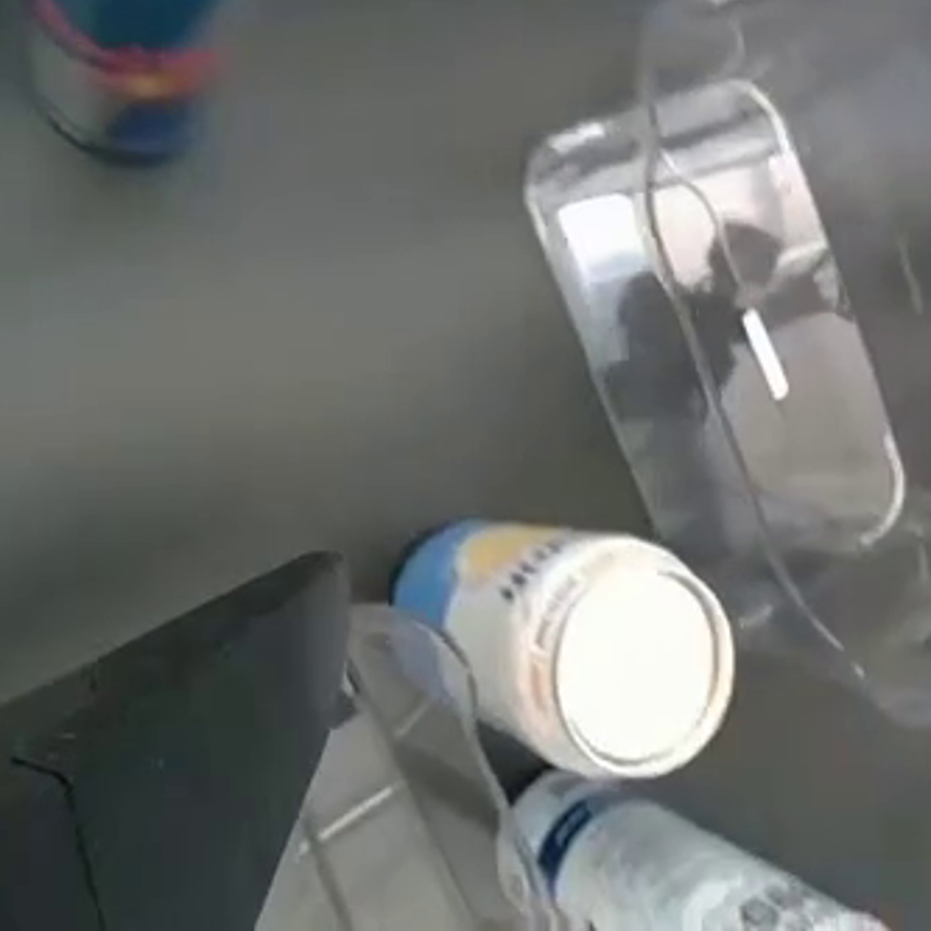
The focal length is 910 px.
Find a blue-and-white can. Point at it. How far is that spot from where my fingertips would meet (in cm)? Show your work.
Where the fingertips would meet: at (659, 595), depth ≈ 11.0 cm
Blue-and-white can: at (610, 655), depth ≈ 23.1 cm
Ahead = object depth - fingertip depth = 23.1 - 11.0 = 12.1 cm
Right of the fingertips ≈ -0.1 cm
Down from the fingertips ≈ 3.7 cm
Total distance = √(ahead² + right² + down²) = √(12.1² + (-0.1)² + 3.7²) = 12.7 cm
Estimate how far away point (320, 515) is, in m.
0.318
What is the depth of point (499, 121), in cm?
35.1
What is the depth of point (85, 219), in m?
0.285
